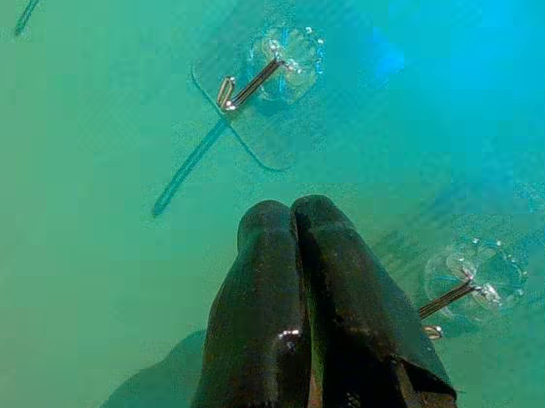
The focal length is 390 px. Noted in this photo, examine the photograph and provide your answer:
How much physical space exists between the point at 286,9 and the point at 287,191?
59mm

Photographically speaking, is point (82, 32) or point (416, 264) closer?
point (416, 264)

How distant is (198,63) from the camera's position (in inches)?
5.42

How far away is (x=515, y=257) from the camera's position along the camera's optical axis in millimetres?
109

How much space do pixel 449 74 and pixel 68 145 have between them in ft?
0.471

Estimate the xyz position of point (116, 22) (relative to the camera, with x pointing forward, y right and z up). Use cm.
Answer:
(15.0, -6.1, 7.1)

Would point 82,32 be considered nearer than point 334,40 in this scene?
No

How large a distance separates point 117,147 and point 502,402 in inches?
5.98

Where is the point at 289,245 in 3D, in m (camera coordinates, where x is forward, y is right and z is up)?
(0.074, 0.003, -0.008)

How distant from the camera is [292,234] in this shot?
8.1 centimetres

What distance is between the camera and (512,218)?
0.108m

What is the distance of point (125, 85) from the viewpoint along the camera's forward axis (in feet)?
0.490

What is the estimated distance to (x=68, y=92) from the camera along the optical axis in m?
0.159

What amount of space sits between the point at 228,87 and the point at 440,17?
6.8 centimetres

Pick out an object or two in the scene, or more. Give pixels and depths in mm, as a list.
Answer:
- hook (250,84): 132 mm

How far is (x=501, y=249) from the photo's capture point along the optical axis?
0.110m

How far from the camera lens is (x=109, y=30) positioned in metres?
0.151
